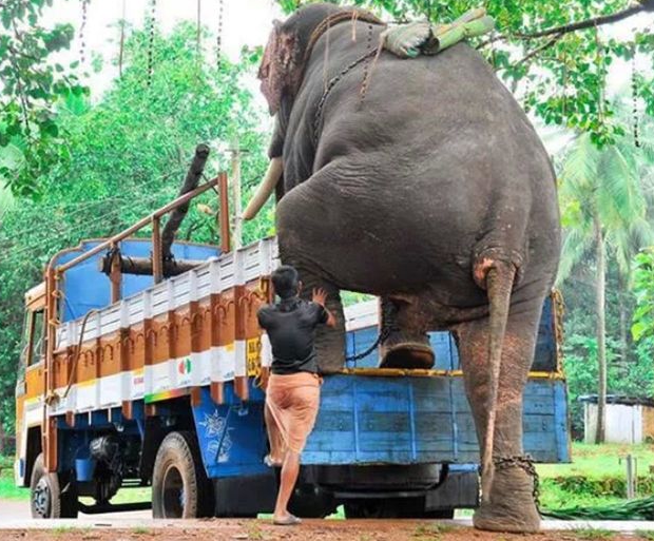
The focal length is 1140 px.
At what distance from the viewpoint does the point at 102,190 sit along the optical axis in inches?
883

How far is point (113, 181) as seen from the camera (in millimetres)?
22986

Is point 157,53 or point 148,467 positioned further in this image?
point 157,53

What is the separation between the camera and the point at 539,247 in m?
6.43

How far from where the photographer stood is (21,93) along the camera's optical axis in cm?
845

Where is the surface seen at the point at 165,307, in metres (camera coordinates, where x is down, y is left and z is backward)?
(0.28, 1.22, -8.56)

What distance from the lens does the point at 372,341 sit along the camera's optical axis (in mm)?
8337

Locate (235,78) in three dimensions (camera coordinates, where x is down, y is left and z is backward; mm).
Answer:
(-3566, 1695, -21107)

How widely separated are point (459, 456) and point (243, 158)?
16.9m

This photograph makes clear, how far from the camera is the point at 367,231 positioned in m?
6.27

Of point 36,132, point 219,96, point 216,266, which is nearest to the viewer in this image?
point 216,266

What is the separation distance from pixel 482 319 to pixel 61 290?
20.9ft

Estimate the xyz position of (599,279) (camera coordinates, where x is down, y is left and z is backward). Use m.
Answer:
(0.26, -7.33, -30.56)

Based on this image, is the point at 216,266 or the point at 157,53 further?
the point at 157,53

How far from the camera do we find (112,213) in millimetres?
23094

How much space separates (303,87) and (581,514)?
4.24 metres

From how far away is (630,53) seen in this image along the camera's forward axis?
11.2 meters

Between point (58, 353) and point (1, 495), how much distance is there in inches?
482

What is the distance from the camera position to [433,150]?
6.18m

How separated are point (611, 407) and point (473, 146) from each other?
25.6 m

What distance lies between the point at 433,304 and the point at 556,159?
27486 millimetres

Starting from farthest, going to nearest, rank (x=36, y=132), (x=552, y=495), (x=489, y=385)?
(x=552, y=495), (x=36, y=132), (x=489, y=385)
